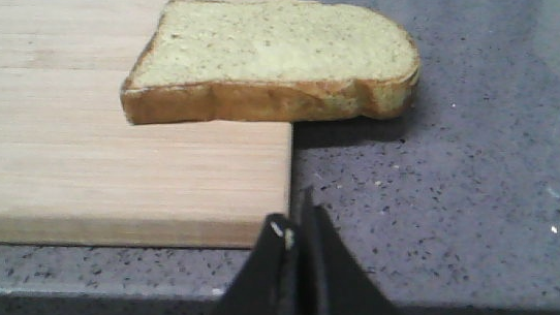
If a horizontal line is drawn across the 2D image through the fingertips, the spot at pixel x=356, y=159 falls above it.
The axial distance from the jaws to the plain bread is 15 cm.
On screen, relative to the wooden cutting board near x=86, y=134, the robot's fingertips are lower.
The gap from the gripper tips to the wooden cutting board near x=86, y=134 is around 14 cm.
